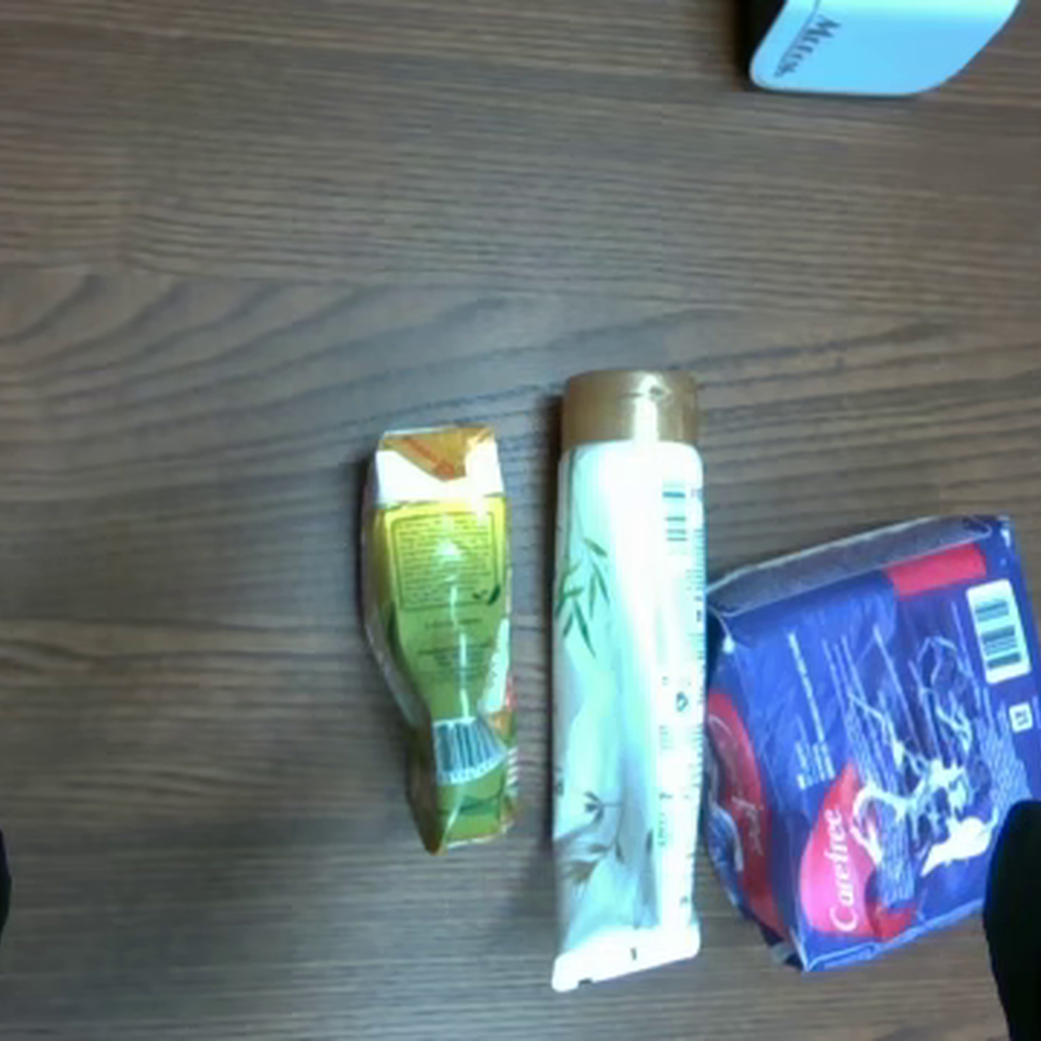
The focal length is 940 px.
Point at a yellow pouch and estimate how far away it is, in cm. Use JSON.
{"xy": [443, 620], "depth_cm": 28.7}
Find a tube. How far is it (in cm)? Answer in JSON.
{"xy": [623, 695], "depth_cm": 30.7}
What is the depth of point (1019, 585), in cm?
32.5
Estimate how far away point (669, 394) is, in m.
0.32
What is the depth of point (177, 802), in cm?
32.7
